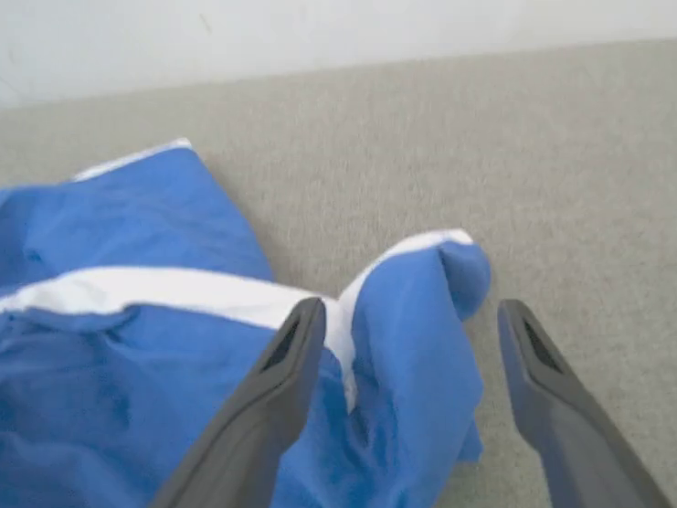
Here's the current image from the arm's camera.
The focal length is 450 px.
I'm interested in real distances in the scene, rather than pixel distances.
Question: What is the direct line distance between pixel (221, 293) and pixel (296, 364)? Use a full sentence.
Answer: A string stretched from pixel (221, 293) to pixel (296, 364) would measure 0.090 m.

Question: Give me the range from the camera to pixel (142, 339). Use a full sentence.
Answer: From the viewpoint of this photo, pixel (142, 339) is 0.177 m away.

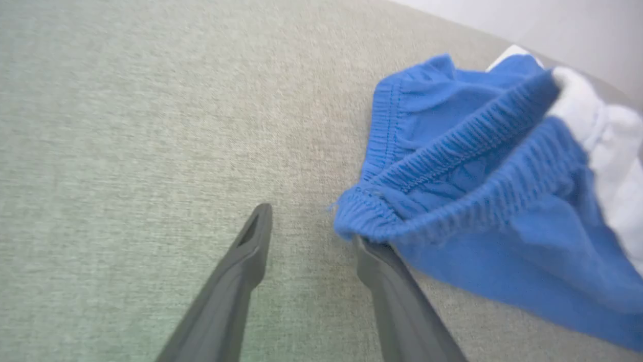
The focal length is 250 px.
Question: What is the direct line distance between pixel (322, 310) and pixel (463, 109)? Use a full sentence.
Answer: A string stretched from pixel (322, 310) to pixel (463, 109) would measure 0.129 m.

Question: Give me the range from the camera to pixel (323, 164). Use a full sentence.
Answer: From the viewpoint of this photo, pixel (323, 164) is 0.144 m away.

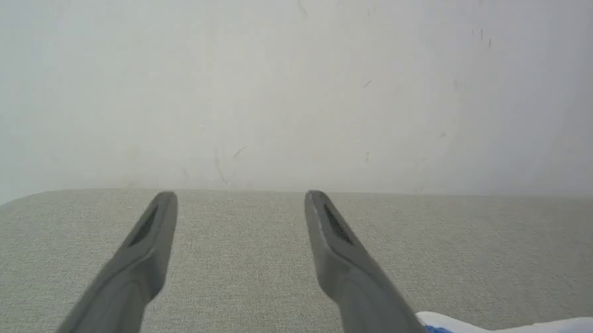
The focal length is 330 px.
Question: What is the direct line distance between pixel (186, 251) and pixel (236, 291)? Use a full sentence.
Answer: A string stretched from pixel (186, 251) to pixel (236, 291) would measure 0.070 m.

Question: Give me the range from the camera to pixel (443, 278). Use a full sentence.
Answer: From the viewpoint of this photo, pixel (443, 278) is 0.309 m away.

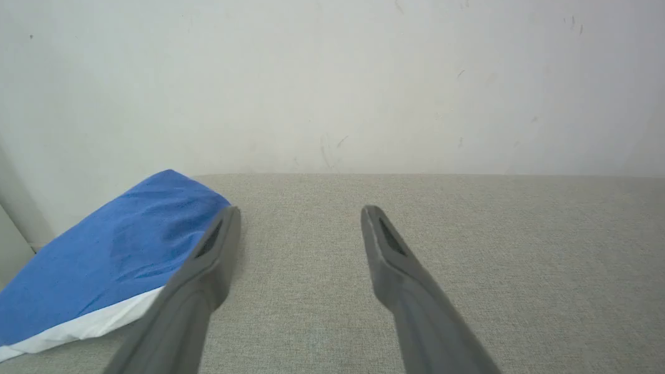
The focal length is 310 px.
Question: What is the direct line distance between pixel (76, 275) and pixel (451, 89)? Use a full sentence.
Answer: A string stretched from pixel (76, 275) to pixel (451, 89) would measure 0.567 m.

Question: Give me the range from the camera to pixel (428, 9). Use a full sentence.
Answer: From the viewpoint of this photo, pixel (428, 9) is 0.472 m away.

